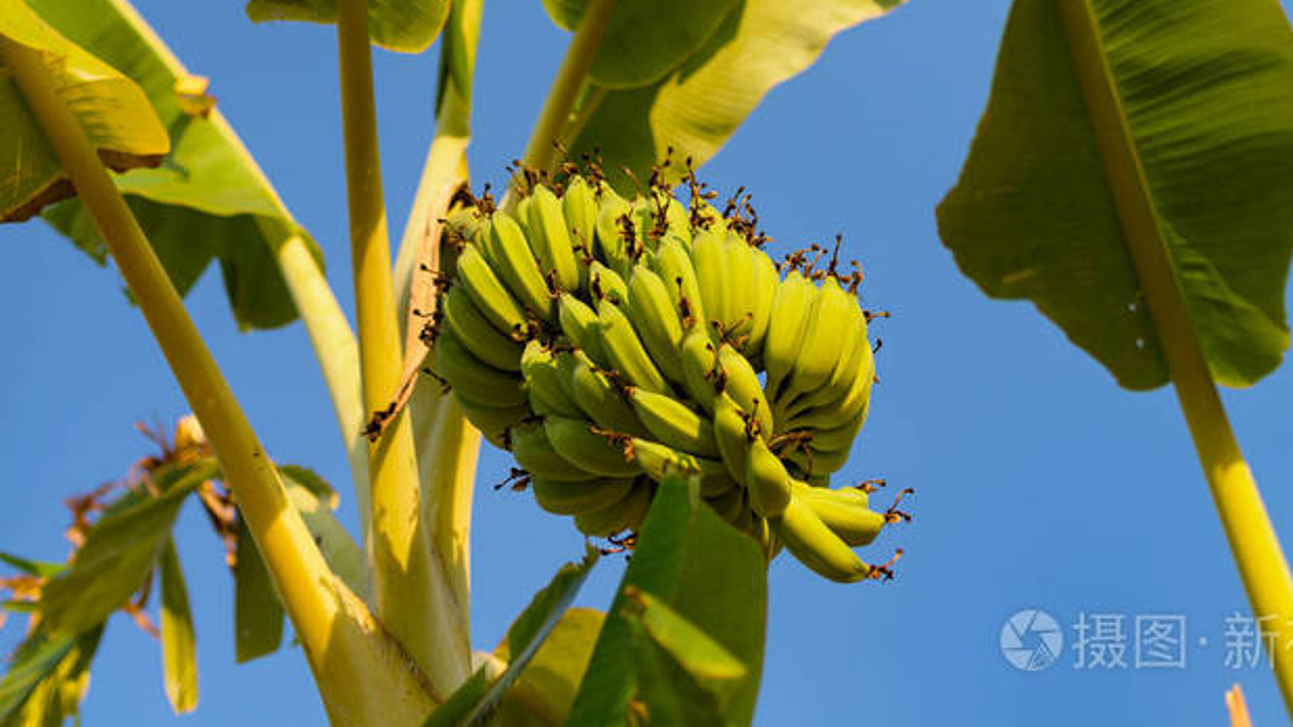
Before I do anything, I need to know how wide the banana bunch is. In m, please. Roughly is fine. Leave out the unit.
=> 0.3
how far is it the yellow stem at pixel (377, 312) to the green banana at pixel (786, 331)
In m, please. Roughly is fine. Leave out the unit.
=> 0.6
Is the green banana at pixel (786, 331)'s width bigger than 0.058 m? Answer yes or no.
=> no
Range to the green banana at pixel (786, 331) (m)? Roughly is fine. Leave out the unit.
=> 1.2
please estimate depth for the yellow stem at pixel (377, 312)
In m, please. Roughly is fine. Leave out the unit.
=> 1.7
